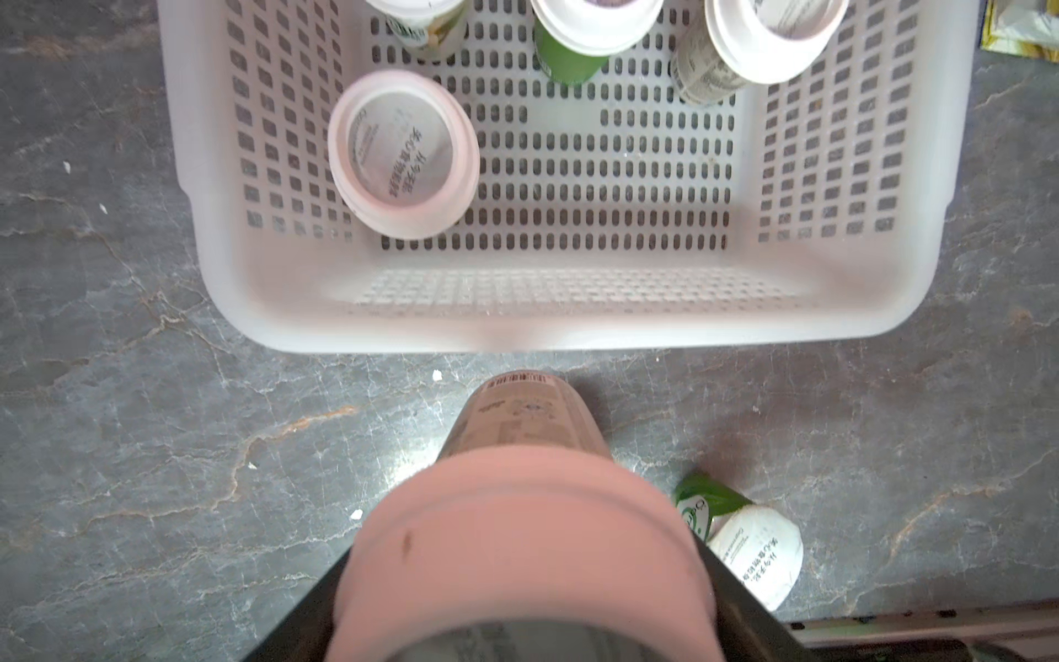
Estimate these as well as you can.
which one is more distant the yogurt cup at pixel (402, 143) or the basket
basket
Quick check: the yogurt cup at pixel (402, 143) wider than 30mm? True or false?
True.
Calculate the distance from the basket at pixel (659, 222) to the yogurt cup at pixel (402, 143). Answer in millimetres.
182
